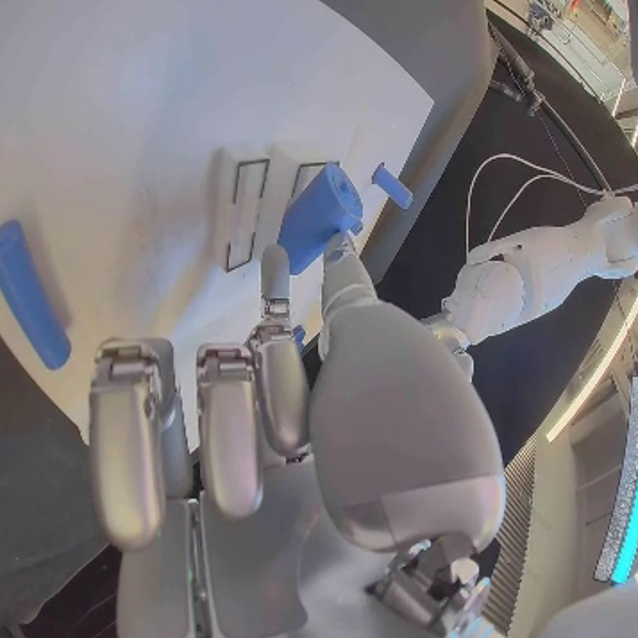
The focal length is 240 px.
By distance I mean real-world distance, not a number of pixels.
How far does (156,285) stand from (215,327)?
6.9cm

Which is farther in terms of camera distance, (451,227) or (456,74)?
(451,227)

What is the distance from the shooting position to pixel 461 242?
2.084 ft

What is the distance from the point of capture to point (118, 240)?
0.079 meters

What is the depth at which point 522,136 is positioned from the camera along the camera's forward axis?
429 mm

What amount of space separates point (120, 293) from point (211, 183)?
6.1 centimetres

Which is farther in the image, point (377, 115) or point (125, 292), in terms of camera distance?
point (377, 115)

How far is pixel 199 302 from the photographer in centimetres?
14.5

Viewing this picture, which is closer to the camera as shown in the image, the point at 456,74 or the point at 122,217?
the point at 122,217

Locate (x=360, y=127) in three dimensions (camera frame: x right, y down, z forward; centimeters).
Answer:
(3.1, -11.8, 16.4)

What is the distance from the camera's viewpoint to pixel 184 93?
0.219 feet

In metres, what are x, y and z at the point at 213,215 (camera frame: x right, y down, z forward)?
(-0.054, -0.042, 0.114)

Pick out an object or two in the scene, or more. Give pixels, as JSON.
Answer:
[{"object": "long blue bar", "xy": [27, 292]}, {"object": "block", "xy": [319, 215]}]

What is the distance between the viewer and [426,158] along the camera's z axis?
0.355m

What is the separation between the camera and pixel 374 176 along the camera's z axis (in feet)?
0.730

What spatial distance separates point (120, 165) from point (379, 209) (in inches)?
11.92

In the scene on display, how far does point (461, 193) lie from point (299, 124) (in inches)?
25.59

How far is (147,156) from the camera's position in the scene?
0.230 feet
